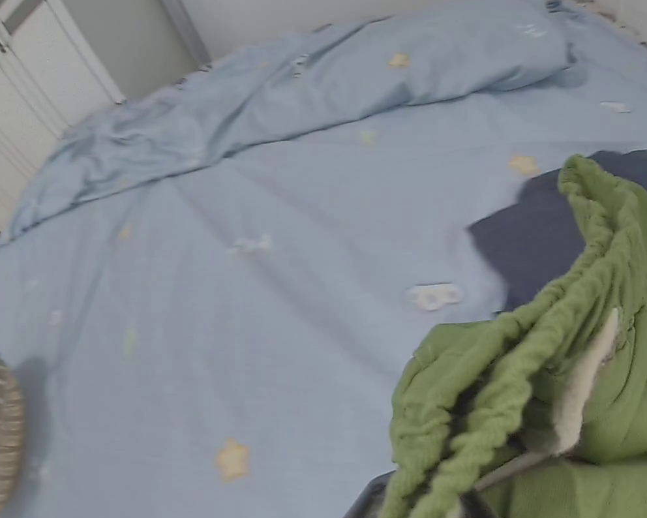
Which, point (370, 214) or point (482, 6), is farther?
point (482, 6)

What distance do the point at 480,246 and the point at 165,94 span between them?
0.942m

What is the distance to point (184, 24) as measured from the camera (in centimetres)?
135.8

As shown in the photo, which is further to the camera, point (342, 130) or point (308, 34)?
point (308, 34)

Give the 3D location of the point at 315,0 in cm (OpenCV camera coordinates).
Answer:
(-8.2, -105.1, 123.7)

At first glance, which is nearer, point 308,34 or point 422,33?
point 422,33

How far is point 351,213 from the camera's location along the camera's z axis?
0.390 m

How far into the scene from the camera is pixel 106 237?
59.1 cm

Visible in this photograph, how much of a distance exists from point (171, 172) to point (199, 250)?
0.251 meters

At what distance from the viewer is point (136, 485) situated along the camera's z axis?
28.9 centimetres

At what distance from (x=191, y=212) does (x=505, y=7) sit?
64.9 cm

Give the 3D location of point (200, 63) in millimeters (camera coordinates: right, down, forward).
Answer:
(-603, -904, 1497)

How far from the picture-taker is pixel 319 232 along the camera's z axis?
0.388 meters

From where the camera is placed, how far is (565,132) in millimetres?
354

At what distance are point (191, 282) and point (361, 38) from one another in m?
0.500

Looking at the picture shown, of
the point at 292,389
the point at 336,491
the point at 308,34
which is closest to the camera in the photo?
the point at 336,491

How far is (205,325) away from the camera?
0.370 meters

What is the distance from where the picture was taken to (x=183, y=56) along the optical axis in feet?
4.650

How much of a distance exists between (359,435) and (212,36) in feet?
5.636

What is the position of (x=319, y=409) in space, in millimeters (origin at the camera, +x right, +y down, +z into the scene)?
(-7, 124, 267)

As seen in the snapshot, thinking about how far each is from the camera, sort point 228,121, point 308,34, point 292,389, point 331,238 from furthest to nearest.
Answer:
point 308,34, point 228,121, point 331,238, point 292,389

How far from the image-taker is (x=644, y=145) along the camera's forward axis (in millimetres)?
300

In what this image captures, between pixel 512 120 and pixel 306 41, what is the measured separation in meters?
0.432
